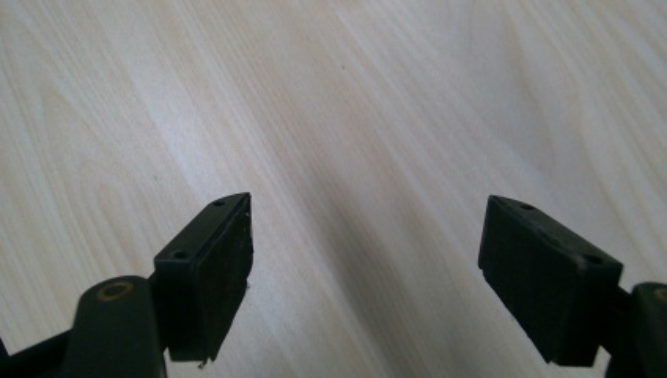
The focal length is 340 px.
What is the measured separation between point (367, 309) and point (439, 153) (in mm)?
70

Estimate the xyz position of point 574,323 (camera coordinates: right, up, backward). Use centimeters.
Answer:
(4.6, -2.6, -6.5)

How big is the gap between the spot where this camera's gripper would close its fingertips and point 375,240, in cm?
3.2

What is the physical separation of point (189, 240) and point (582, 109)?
15.2 centimetres

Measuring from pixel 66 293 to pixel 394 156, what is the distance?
15.4cm

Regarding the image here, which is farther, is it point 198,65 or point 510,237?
point 198,65

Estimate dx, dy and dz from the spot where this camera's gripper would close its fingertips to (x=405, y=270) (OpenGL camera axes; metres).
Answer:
(0.020, -0.027, -0.027)

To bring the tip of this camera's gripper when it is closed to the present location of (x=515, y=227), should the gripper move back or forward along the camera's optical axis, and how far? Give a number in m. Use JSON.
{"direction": "back", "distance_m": 0.031}

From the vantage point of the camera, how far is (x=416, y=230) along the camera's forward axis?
0.139 m

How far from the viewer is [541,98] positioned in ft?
0.451

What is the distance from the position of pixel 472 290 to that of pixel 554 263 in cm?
7.5

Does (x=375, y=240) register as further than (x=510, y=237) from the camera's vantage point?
Yes

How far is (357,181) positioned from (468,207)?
0.046 m

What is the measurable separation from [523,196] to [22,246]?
216 mm

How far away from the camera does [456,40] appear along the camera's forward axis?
14.1cm

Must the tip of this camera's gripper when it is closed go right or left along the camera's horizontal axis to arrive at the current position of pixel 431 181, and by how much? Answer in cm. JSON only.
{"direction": "right", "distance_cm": 3.1}

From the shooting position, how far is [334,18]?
0.477 ft

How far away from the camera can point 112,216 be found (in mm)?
149

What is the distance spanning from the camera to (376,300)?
0.139 m

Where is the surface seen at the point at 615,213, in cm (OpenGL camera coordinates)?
(11.1, -1.0, -13.4)

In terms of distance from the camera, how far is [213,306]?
0.069m

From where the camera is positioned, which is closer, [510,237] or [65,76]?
[510,237]

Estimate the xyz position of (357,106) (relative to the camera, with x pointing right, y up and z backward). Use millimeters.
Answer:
(10, 34, -143)

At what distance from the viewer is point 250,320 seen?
143 mm

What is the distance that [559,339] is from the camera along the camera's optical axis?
0.219 feet
